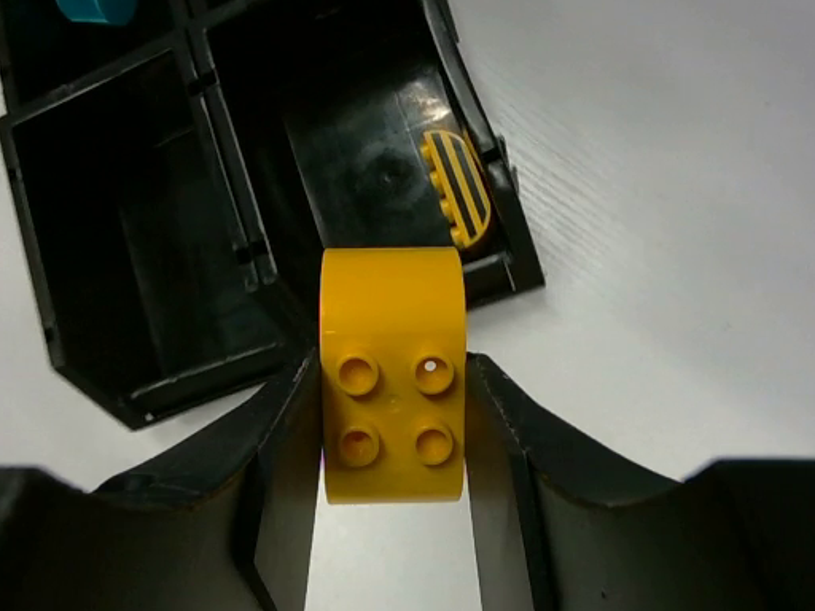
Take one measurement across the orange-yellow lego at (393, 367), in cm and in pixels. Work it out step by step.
Real size ≈ 5.6 cm
Endpoints: (393, 249), (393, 500)
Size in pixels = 500 − 249 = 251 px
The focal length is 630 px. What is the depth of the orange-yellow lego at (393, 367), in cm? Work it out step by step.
Depth = focal length × real size ÷ size in pixels = 630 × 5.6 ÷ 251 = 14.1 cm
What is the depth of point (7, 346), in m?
0.41
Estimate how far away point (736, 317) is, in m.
0.31
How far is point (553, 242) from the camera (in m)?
0.33
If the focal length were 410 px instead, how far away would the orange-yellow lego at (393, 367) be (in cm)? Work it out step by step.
Depth = focal length × real size ÷ size in pixels = 410 × 5.6 ÷ 251 = 9.1 cm
